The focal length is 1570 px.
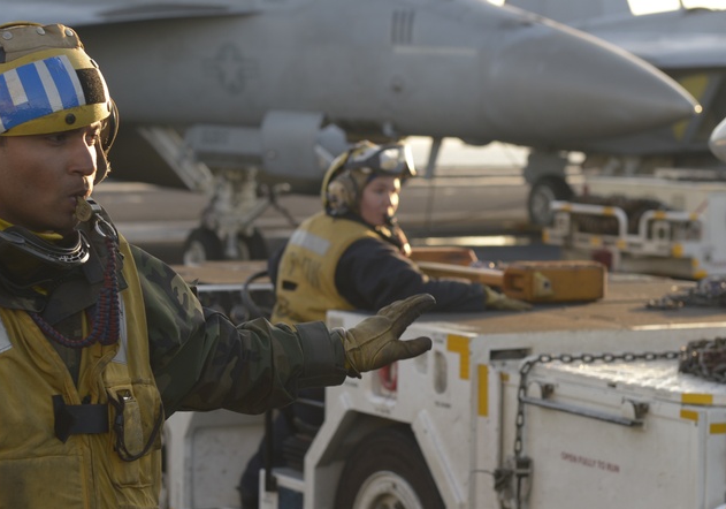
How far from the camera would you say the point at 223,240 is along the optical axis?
15.1m

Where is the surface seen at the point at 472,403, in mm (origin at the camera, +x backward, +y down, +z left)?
(-4818, 456, -334)

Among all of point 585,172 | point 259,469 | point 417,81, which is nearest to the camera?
point 259,469

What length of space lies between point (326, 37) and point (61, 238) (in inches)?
450

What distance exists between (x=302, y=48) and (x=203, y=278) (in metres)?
7.18

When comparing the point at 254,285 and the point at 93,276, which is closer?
the point at 93,276

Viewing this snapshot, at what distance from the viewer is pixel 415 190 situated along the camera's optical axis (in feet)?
132

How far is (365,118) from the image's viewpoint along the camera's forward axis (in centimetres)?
1395

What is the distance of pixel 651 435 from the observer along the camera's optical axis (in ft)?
13.7

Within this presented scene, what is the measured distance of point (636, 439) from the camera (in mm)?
4234

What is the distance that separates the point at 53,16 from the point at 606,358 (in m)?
11.5

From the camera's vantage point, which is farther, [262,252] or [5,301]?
[262,252]

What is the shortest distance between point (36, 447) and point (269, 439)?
3320mm

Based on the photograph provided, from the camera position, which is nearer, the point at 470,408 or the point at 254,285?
the point at 470,408

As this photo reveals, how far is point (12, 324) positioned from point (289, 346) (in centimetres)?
62

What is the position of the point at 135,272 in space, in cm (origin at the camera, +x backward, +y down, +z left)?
(-284, 3, 41)

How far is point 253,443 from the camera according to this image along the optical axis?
635 cm

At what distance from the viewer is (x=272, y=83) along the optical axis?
14392 mm

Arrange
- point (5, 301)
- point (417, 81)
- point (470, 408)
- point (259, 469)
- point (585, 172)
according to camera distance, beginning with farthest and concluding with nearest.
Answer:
point (585, 172)
point (417, 81)
point (259, 469)
point (470, 408)
point (5, 301)

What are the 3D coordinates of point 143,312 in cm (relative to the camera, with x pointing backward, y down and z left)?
(-280, 10, 39)

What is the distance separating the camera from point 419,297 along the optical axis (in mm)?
3052

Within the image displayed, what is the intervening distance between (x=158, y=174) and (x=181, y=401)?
13380 mm

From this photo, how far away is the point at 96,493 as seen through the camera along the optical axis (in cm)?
263
